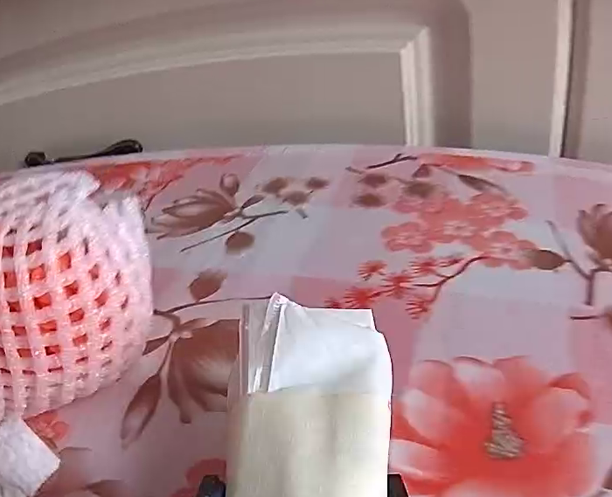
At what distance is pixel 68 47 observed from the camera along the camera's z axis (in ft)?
1.19

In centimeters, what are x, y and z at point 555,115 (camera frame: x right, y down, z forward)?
(15.0, -8.8, 30.1)

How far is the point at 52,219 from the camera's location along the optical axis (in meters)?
0.15

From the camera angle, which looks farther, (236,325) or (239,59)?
(239,59)

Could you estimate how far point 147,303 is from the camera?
0.581 ft

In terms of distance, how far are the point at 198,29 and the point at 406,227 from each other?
0.651 feet

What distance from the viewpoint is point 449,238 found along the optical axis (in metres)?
0.24

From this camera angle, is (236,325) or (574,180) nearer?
(236,325)

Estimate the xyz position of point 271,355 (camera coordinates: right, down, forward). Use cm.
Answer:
(-0.8, 2.5, 12.2)

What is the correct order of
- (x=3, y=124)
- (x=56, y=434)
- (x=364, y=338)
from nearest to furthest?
(x=364, y=338) < (x=56, y=434) < (x=3, y=124)

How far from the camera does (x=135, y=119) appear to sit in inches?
15.45

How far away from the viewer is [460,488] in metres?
0.14

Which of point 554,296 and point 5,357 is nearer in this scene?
point 5,357

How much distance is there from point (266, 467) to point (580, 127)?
29.2 cm

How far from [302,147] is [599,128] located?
186mm

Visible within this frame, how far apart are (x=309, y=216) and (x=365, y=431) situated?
0.17 m

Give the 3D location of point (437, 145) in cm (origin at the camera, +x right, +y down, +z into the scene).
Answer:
(8.4, -6.9, 34.1)

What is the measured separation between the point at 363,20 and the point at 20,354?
0.26 meters

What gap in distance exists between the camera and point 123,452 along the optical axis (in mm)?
167

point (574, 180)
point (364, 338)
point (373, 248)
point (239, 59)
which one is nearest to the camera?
point (364, 338)

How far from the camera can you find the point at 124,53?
35.8cm

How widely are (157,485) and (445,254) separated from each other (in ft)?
0.49

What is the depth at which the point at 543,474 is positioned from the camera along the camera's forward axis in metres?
0.14
